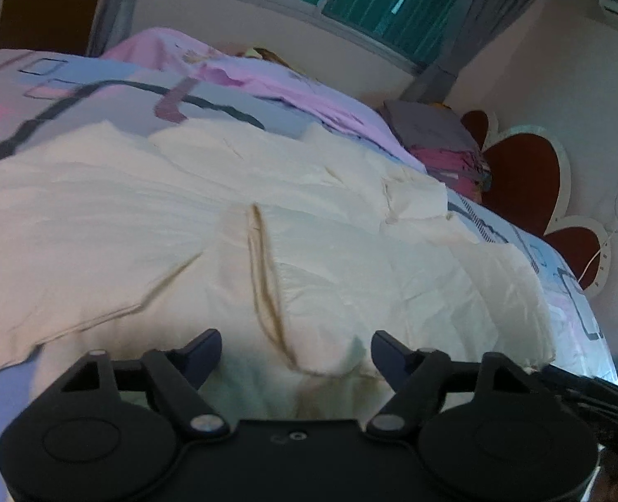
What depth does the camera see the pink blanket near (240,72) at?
0.533m
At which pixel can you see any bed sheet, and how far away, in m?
(79,89), 0.267m
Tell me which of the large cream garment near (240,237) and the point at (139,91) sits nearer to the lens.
The large cream garment near (240,237)
